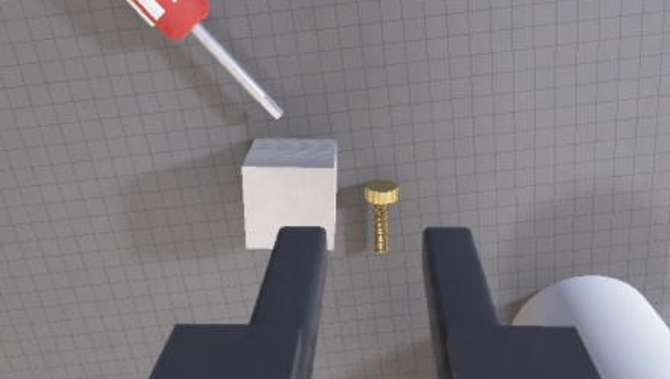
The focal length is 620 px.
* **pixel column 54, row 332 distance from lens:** 309 millimeters
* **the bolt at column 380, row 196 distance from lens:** 260 millimeters
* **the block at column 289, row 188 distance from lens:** 238 millimeters
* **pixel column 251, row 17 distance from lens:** 248 millimeters
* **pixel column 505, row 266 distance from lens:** 288 millimeters
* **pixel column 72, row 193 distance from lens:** 280 millimeters
